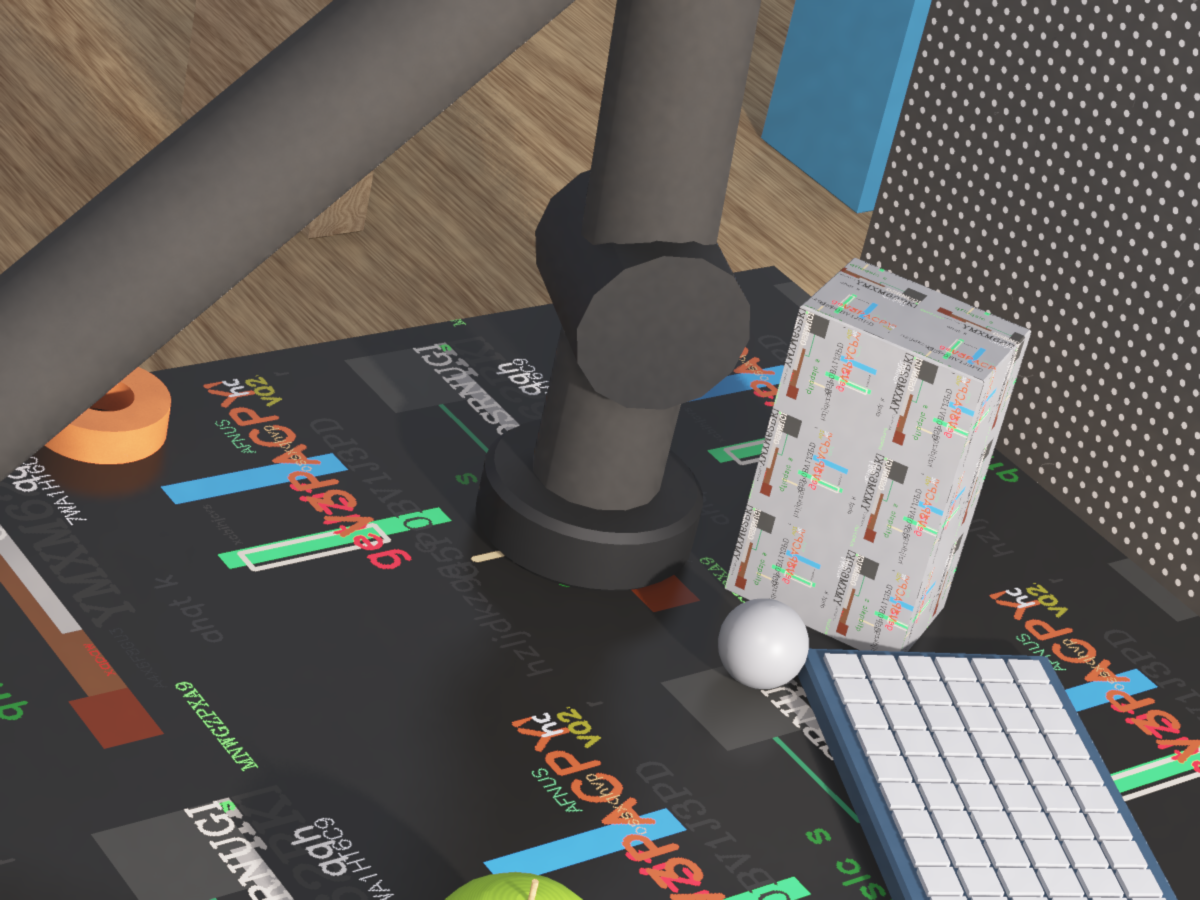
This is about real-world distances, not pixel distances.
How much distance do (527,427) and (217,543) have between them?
0.573 feet

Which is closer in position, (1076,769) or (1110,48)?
(1076,769)

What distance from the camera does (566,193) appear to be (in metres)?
1.42

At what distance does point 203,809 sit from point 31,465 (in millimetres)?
262

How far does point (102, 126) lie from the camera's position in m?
3.12

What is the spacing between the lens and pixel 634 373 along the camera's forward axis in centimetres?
138.5

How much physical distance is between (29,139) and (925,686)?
6.140 feet

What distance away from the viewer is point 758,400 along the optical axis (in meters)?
1.63

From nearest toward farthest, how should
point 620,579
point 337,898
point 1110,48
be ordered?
point 337,898, point 620,579, point 1110,48

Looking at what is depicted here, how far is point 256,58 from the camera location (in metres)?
3.02

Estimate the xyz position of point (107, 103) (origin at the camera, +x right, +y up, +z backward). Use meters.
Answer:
(-0.527, 0.371, -3.166)

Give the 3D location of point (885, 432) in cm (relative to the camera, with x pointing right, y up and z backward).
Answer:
(13.4, 0.8, -139.0)

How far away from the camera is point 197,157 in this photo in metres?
1.20

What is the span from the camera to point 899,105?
3234 millimetres

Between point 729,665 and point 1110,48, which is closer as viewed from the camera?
point 729,665

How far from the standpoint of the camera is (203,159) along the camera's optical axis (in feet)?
3.95

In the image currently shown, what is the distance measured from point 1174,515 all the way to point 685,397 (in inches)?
15.00

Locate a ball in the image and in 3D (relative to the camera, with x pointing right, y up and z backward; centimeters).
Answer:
(763,643), at (7.6, -9.0, -137.7)
